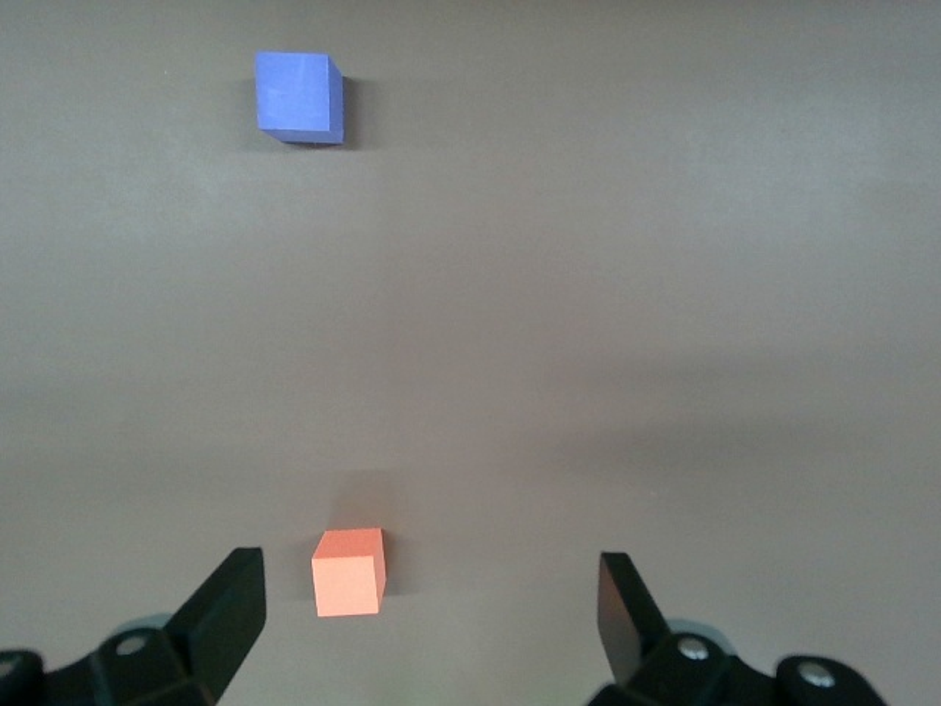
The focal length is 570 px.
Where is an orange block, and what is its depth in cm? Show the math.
Pixel: (347, 565)
Opposite edges: (347, 530), (351, 614)
Apparent span = sqrt((351 - 347)**2 + (614 - 530)**2) = 84 px
Real span ~ 8.1 cm
Distance from the camera = focal length * real span / apparent span = 570 * 8.1 / 84 = 55.0 cm
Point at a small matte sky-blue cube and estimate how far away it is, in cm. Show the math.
Pixel: (299, 87)
Opposite edges: (299, 53), (299, 141)
Apparent span = 141 - 53 = 88 px
Real span ~ 6.9 cm
Distance from the camera = focal length * real span / apparent span = 570 * 6.9 / 88 = 44.7 cm
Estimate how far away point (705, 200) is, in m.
0.55
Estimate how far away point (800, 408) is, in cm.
59.8
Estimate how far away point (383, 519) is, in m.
0.60
